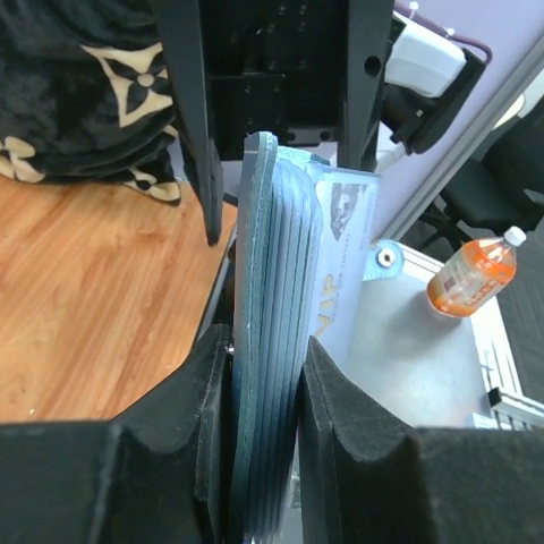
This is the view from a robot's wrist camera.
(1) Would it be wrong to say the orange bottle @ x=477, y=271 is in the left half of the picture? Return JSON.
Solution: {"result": "yes"}
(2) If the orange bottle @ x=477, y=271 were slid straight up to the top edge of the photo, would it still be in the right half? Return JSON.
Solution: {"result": "yes"}
